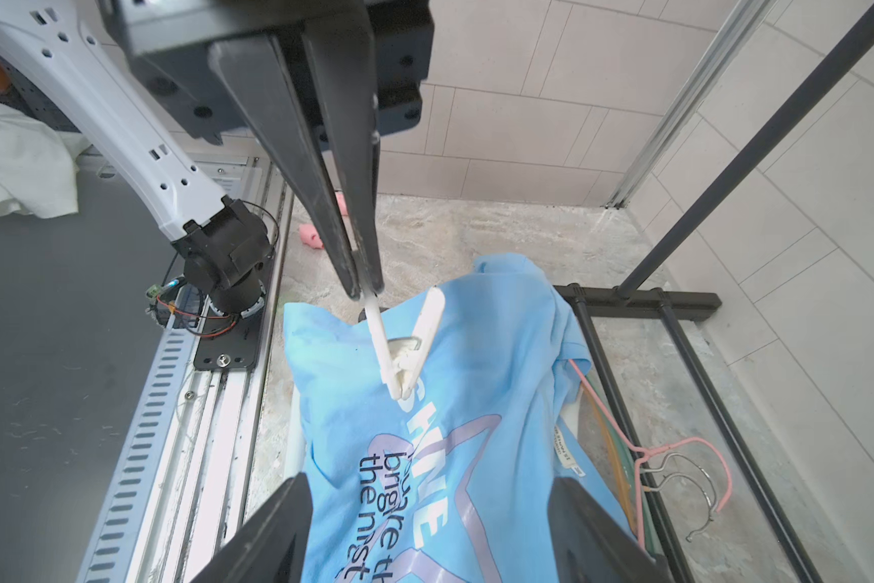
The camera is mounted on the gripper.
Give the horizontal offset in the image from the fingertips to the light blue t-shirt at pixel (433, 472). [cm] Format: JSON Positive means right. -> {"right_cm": 0.4}
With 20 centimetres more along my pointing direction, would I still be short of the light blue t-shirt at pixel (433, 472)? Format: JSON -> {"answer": false}
